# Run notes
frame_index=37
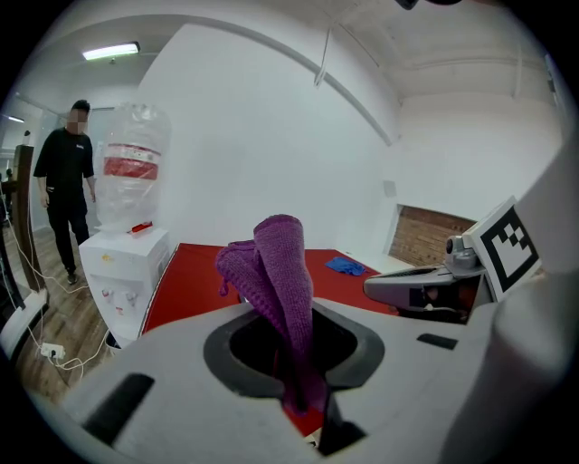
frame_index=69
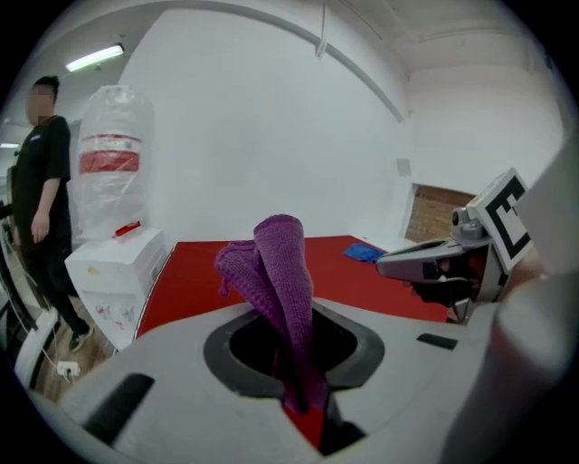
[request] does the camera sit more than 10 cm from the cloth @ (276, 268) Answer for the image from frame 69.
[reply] No
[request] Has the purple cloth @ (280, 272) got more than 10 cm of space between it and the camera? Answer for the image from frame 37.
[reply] No
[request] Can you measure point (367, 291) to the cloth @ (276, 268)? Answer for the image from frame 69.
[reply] The distance of point (367, 291) from the cloth @ (276, 268) is about 50.0 cm.
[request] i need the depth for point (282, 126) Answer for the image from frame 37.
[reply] Along the camera's viewing axis, point (282, 126) is 71.7 cm out.
